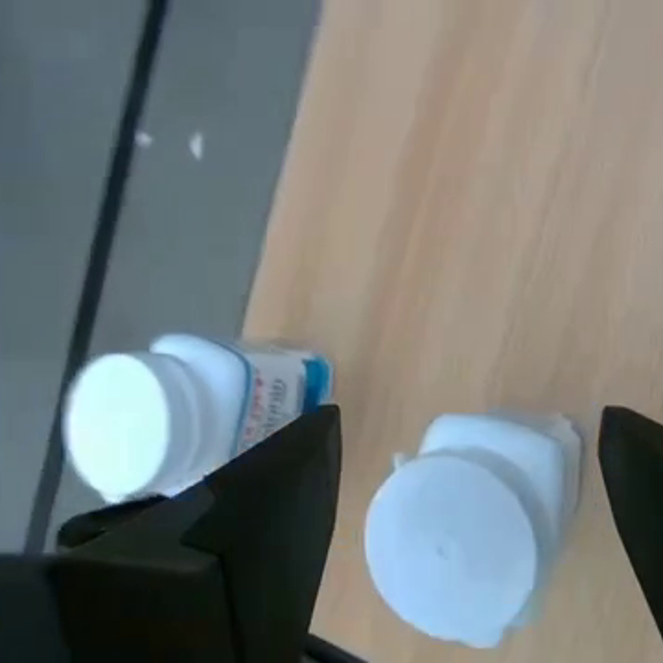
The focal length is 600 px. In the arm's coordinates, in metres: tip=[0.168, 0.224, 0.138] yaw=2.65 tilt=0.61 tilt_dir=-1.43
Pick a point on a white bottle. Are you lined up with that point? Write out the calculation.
White bottle: at (175, 406)
Where the gripper would land if lowered vertically: (513, 435)
Error right in the picture ≈ -0.089 m
Error up in the picture ≈ 0.007 m
Picture right, in the arm's axes = (cos(yaw), sin(yaw)) = (cos(2.65), sin(2.65)) = (-0.882, 0.472)
Picture up, in the arm's axes = (-sin(yaw), cos(yaw)) = (-0.472, -0.882)
Move = error right × picture right + error up × picture up = -0.089 × (-0.882, 0.472) + 0.007 × (-0.472, -0.882) = (0.075, -0.048) m
New position = tip + move = (0.168, 0.224) + (0.075, -0.048) = (0.243, 0.176) m
Length of the move = √(0.075² + (-0.048)²) = 0.089 m
Lined up (within 0.02 m)? 0.089 ≥ 0.02, so no
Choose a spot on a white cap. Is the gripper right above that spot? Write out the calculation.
White cap: at (448, 527)
Where the gripper would land if lowered vertically: (513, 435)
Error right in the picture ≈ -0.011 m
Error up in the picture ≈ -0.020 m
Picture right, in the arm's axes = (cos(yaw), sin(yaw)) = (cos(2.65), sin(2.65)) = (-0.882, 0.472)
Picture up, in the arm's axes = (-sin(yaw), cos(yaw)) = (-0.472, -0.882)
Move = error right × picture right + error up × picture up = -0.011 × (-0.882, 0.472) + (-0.020) × (-0.472, -0.882) = (0.019, 0.012) m
New position = tip + move = (0.168, 0.224) + (0.019, 0.012) = (0.187, 0.236) m
Length of the move = √(0.019² + 0.012²) = 0.022 m
Lined up (within 0.02 m)? 0.022 ≥ 0.02, so no
